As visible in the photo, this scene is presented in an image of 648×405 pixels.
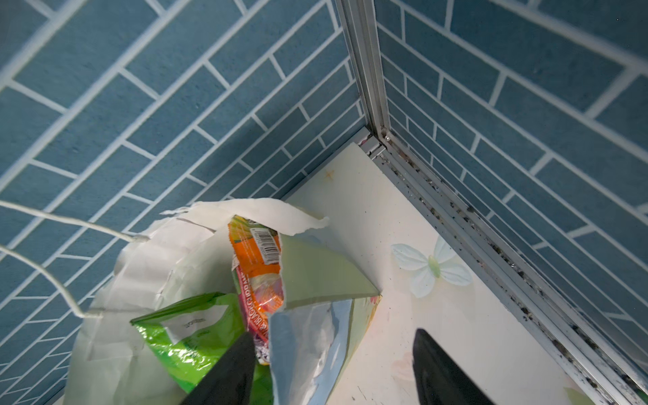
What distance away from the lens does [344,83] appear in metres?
0.366

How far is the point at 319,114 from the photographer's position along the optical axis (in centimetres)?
38.7

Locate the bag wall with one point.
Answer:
(315, 274)

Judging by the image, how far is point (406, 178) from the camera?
0.417m

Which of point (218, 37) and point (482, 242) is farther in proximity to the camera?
point (482, 242)

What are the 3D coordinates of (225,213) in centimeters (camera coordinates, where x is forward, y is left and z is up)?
(19.6, 8.8, -0.3)

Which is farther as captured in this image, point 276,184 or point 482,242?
point 276,184

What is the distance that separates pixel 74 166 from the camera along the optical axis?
240mm

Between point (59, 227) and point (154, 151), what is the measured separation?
14.9cm

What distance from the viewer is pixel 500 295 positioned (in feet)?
1.049

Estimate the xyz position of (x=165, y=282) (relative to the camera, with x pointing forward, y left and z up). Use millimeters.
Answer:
(227, 161, -68)

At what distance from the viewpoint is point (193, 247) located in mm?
225

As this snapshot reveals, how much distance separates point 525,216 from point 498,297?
4.38 inches

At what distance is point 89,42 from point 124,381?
266mm

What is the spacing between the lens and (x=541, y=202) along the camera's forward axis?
245 millimetres

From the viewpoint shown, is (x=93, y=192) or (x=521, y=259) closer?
(x=93, y=192)

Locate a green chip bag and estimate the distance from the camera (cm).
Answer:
(189, 333), 17.9 cm

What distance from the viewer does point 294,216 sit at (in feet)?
0.480

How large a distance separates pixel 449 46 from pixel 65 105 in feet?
1.176

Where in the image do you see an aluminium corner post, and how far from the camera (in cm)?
[364,70], 33.3 cm

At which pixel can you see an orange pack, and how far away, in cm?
[260,260], 17.6 cm
